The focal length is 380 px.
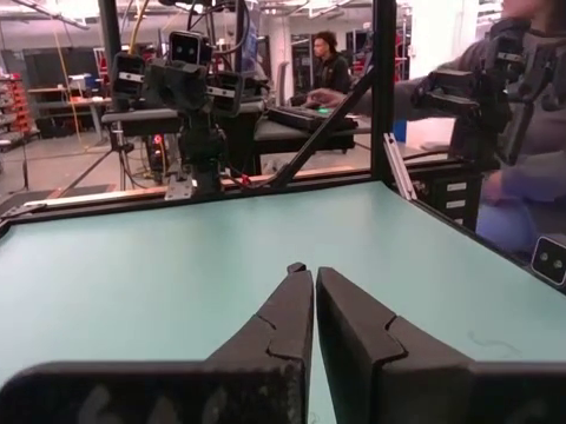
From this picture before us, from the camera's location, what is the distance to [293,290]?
8.8 cm

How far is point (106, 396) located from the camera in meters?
0.04

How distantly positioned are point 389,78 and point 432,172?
0.694 ft

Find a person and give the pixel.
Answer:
[560, 106]

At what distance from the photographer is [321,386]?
0.28 metres

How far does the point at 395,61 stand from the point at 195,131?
1.245 feet

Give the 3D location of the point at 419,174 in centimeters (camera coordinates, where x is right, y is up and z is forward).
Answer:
(27.5, 7.5, 77.4)

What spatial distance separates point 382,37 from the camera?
67.2cm

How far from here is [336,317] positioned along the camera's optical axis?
80mm

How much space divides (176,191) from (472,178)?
0.60 metres

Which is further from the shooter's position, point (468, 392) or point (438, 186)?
point (438, 186)

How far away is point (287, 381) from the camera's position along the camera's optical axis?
0.114ft

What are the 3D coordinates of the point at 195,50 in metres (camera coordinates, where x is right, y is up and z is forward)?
(-0.123, 0.227, 0.534)

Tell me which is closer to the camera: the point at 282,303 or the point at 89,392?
the point at 89,392

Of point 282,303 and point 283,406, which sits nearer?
point 283,406

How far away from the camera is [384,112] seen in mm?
722

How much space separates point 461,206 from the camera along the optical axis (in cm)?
82.2
